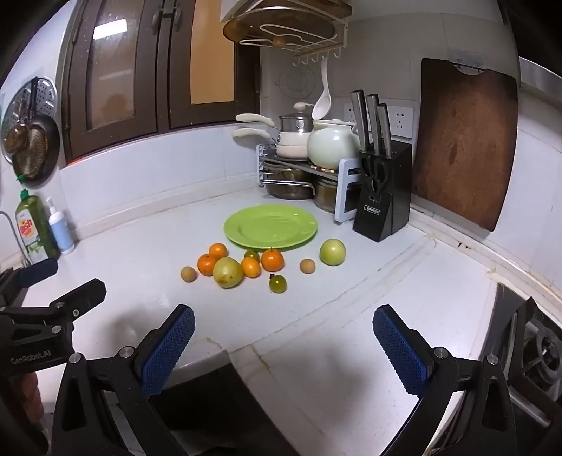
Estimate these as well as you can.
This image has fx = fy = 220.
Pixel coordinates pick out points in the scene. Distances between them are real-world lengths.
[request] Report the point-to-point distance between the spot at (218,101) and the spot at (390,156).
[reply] roughly 0.634 m
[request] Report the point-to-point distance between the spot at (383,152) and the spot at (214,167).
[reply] roughly 0.547 m
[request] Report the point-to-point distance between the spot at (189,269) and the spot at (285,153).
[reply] roughly 0.461 m
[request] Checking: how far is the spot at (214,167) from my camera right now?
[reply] roughly 0.691 m
